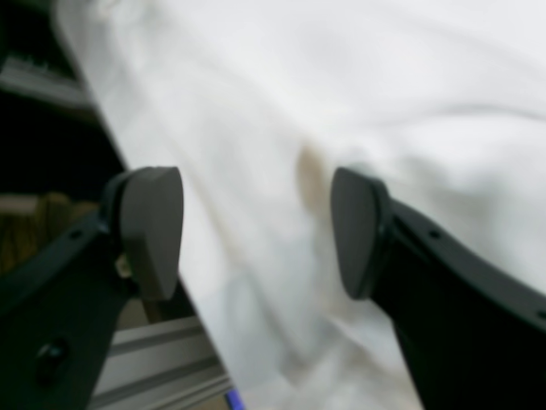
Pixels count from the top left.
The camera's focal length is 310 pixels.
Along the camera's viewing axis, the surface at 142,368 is 8.9 inches out.
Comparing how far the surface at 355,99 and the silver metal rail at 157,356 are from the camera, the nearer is the surface at 355,99.
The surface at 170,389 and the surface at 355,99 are 9.2 inches apart.
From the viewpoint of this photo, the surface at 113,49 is 13.7 inches away.
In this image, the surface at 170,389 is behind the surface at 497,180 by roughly 3.9 inches.
